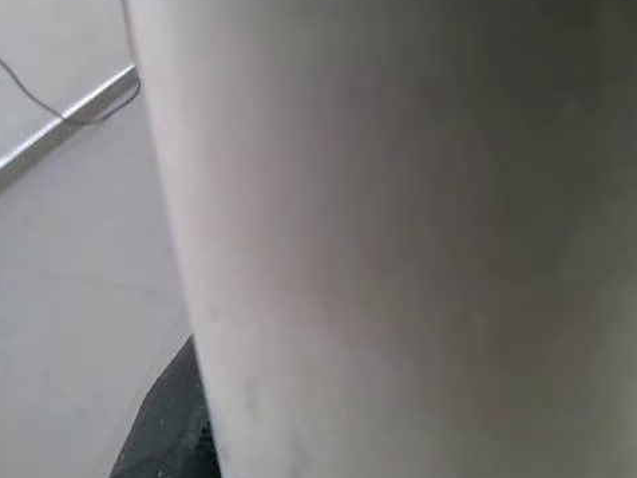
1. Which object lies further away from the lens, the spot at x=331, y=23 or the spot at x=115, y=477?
the spot at x=115, y=477
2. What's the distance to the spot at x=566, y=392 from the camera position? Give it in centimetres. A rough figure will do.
~5 centimeters
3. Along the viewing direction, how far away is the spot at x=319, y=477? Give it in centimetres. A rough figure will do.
~6 centimeters
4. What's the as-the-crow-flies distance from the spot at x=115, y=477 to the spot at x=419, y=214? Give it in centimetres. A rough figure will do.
~5 centimeters
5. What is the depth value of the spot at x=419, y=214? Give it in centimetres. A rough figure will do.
~5 centimeters
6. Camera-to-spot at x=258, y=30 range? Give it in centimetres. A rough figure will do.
~5 centimeters
